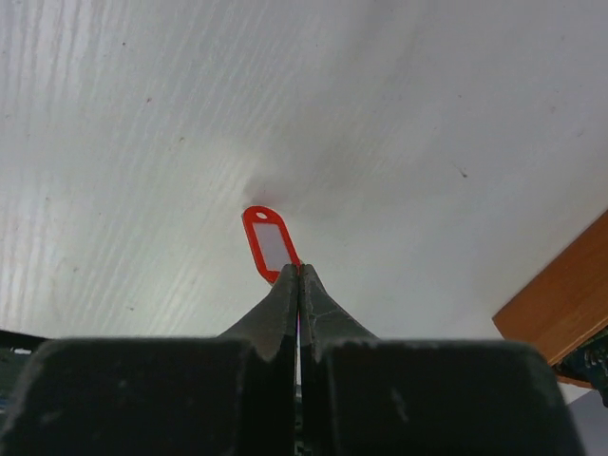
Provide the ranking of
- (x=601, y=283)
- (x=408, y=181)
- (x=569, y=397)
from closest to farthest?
(x=408, y=181) < (x=601, y=283) < (x=569, y=397)

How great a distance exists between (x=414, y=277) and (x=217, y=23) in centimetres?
18.2

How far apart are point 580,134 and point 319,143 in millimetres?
138

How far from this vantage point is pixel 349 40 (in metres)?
0.15

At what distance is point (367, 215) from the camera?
0.20 m

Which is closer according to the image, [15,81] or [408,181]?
[15,81]

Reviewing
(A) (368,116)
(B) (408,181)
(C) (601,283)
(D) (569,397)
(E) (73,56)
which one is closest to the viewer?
(E) (73,56)

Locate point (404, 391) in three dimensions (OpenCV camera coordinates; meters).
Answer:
(0.009, 0.014, 0.032)

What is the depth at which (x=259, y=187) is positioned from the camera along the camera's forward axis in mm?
185

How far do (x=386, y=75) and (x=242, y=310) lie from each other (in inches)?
6.26

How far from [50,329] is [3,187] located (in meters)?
0.10

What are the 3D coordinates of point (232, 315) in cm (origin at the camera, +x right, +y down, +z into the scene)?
(-4.6, 5.6, 23.8)

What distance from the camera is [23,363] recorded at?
0.773 ft

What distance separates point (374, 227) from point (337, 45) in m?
0.10

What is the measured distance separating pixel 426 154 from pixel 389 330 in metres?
0.14

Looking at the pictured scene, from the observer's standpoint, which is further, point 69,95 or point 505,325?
point 505,325

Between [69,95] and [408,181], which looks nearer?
[69,95]

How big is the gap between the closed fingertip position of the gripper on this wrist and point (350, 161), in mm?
65

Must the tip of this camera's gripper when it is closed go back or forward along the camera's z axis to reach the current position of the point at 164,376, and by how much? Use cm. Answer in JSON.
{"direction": "back", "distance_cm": 11.7}

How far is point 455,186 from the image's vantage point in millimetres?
201

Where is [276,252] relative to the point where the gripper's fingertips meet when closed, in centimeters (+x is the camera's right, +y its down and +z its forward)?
(-1.1, -0.6, 2.3)

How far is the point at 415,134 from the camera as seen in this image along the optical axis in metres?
0.18

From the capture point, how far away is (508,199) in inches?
8.33

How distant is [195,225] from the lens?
193 millimetres

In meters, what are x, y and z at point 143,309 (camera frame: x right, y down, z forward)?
(-0.097, 0.049, 0.224)

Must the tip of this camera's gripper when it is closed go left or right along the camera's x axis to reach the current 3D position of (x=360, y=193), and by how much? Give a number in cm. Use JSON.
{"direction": "right", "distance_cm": 3.1}

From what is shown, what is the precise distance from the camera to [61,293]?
8.16 inches
